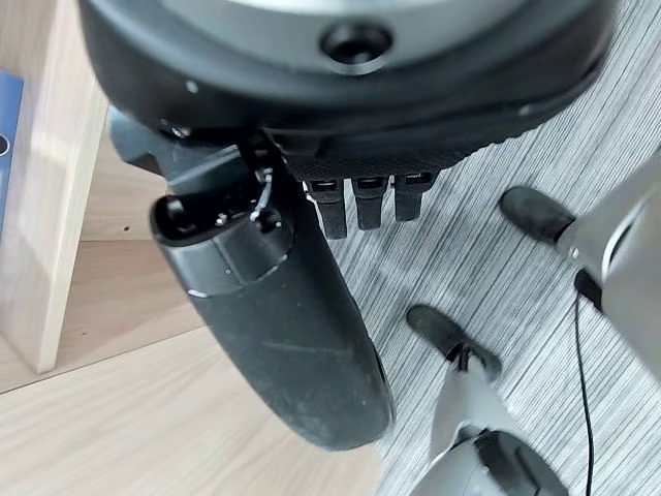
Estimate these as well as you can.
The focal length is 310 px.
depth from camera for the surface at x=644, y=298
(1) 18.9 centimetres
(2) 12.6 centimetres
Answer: (1) 18.9 centimetres
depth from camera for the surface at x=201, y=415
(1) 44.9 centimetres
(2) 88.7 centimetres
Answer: (1) 44.9 centimetres
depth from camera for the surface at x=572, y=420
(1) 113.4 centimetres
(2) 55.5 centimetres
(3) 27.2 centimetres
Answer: (2) 55.5 centimetres
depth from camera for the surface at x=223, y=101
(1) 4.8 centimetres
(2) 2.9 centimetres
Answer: (1) 4.8 centimetres
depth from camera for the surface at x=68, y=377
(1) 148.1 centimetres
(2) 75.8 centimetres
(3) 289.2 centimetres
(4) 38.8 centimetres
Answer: (4) 38.8 centimetres
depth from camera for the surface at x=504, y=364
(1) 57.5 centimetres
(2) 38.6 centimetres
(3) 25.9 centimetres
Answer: (1) 57.5 centimetres
